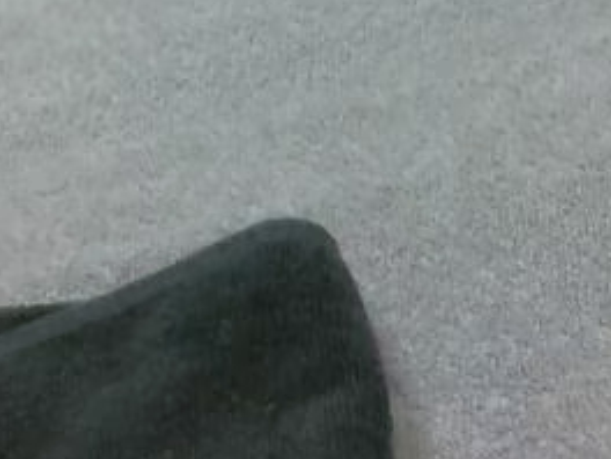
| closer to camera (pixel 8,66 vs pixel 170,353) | Pixel 170,353. |
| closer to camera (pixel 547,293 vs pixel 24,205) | Pixel 547,293. |
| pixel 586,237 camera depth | 37.9 centimeters. |
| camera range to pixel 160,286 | 38.4 centimeters. |
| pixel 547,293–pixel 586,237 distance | 2.2 centimeters. |
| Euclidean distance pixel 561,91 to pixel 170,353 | 14.2 centimeters. |
